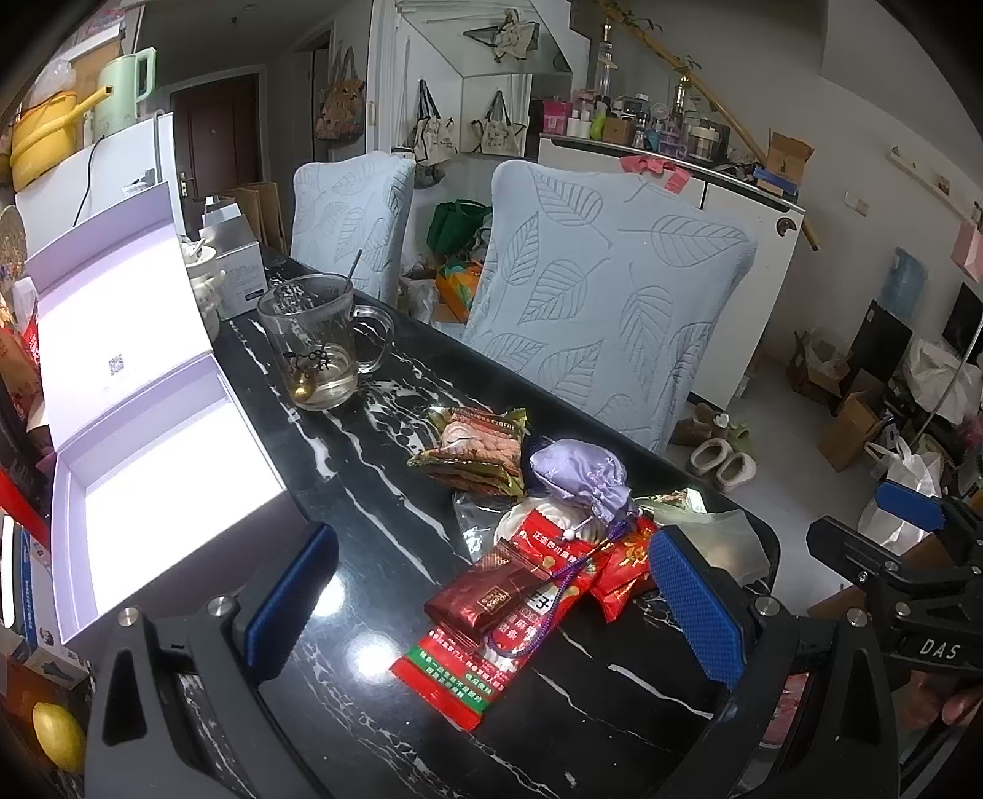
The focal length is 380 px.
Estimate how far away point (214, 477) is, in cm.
25.8
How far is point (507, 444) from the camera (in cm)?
25.7
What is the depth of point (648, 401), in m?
0.528
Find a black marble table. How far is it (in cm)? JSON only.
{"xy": [368, 492], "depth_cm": 27.1}
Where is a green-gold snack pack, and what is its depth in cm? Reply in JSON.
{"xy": [475, 450], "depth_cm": 24.1}
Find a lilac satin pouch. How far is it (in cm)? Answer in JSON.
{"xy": [577, 479], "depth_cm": 22.4}
